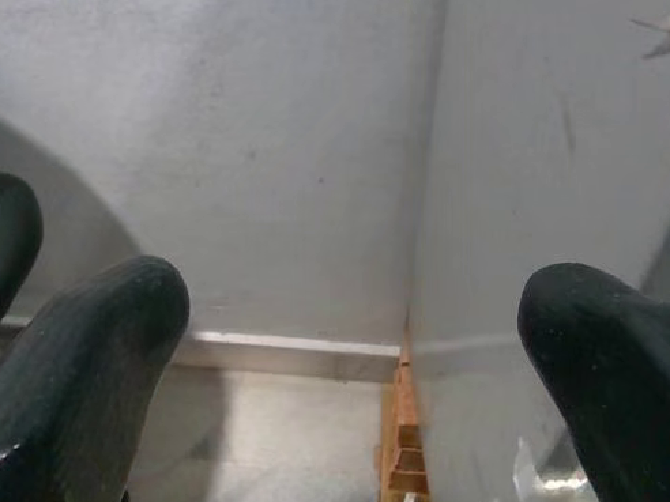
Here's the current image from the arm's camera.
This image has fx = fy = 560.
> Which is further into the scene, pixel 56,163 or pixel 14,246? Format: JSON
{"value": "pixel 56,163"}
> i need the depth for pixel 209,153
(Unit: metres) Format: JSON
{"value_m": 0.706}
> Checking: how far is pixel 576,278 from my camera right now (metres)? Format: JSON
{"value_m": 0.092}
